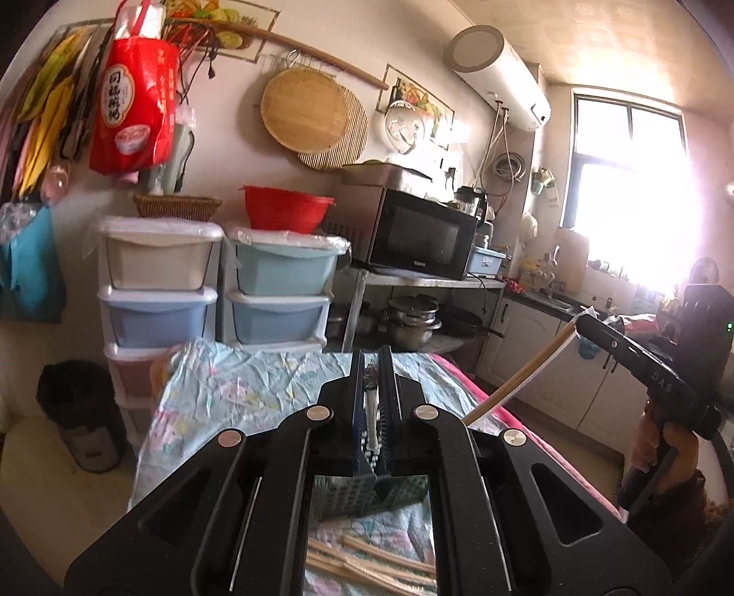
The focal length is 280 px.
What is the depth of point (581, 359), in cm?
125.7
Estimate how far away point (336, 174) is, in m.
1.110
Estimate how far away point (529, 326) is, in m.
1.531
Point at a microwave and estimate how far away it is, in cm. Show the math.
Position in the image: (391, 228)
Endpoints: (388, 266), (408, 194)
Size in pixels = √((408 − 388)² + (266 − 194)²) = 75 px
Actual size ≈ 25.0 cm
Distance from the camera = focal length × actual size / size in pixels = 280 × 25.0 / 75 = 93.3 cm
